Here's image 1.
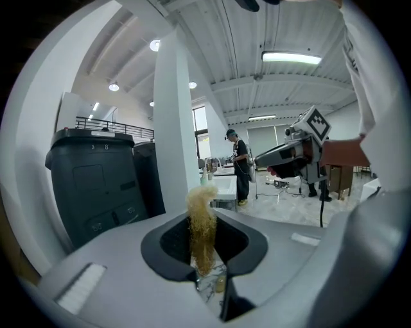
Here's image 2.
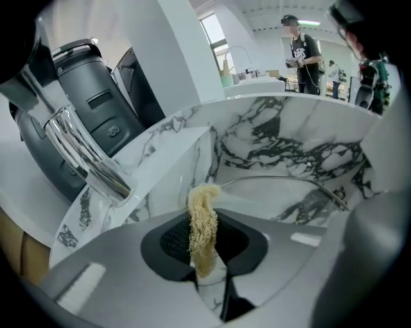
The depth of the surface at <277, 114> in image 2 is 12 cm.
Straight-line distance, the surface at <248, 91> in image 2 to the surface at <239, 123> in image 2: 38 cm.
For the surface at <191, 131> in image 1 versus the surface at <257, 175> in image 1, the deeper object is the surface at <257, 175> in image 1.
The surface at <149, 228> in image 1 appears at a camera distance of 6 cm.
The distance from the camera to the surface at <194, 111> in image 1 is 537 cm.
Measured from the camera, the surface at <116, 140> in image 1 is 44 cm away.
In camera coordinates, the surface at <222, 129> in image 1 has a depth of 479 cm.
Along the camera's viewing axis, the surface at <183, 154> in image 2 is 14 cm out.
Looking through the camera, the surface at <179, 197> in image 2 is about 15 cm away.
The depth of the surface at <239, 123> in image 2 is 16 cm.
